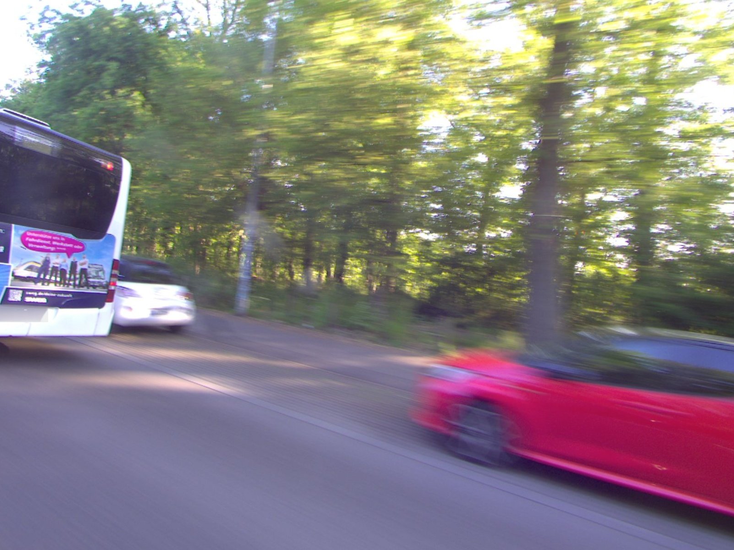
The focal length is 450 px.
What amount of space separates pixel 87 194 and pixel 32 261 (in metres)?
0.94

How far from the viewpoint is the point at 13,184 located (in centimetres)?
460

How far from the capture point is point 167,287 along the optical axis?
8.79 metres

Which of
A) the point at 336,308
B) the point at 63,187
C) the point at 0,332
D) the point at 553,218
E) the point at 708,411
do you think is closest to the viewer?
the point at 708,411

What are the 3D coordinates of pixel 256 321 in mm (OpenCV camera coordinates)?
(-2977, 1228, 12151)

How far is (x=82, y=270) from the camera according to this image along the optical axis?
528cm

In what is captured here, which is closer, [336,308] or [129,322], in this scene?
[129,322]

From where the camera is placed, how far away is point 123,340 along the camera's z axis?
5.81 metres

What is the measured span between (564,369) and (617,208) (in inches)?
383

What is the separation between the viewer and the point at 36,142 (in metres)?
4.79

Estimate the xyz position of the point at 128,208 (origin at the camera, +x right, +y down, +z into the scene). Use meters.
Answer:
(-3.03, -0.81, 5.74)

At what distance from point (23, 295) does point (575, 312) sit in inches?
692

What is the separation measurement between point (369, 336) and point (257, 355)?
337 cm

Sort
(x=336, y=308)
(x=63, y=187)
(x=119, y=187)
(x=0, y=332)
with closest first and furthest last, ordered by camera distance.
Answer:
(x=0, y=332), (x=63, y=187), (x=119, y=187), (x=336, y=308)

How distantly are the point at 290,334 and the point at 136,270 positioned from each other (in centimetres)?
517

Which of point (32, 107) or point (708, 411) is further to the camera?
point (32, 107)

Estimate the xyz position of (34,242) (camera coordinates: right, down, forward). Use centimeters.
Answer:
(-358, -33, 484)

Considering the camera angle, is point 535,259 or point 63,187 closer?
point 63,187

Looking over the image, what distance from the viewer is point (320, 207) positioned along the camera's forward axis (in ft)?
37.0

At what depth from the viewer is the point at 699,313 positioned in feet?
27.9

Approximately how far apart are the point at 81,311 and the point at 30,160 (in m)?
1.68

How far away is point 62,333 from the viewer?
5.13m

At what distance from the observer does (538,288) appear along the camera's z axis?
29.8 feet
